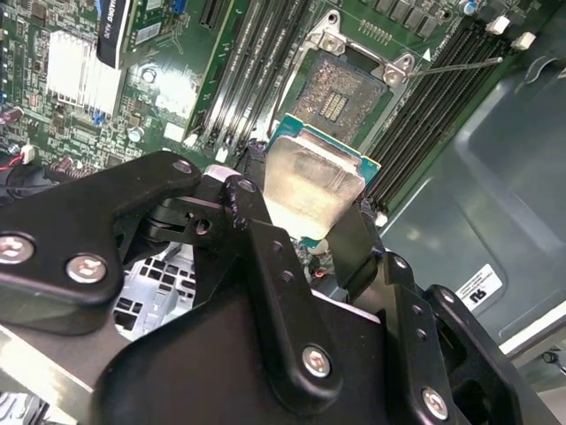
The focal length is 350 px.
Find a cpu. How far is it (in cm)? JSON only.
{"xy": [312, 177], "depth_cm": 14.2}
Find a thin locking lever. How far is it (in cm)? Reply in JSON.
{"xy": [463, 66], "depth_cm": 22.3}
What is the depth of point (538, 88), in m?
0.206
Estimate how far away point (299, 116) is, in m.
0.245
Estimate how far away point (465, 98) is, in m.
0.237
